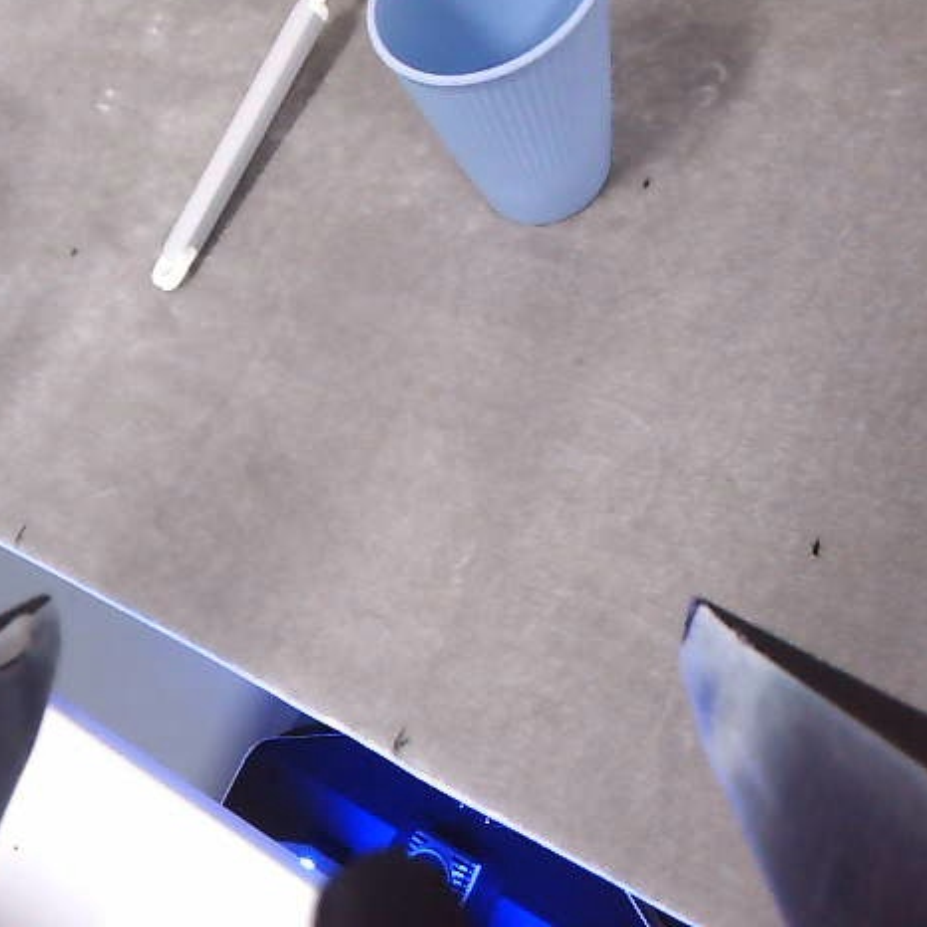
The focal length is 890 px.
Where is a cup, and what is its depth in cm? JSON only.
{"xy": [522, 66], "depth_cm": 28.8}
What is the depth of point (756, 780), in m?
0.098
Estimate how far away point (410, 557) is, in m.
0.359
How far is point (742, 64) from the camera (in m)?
0.377
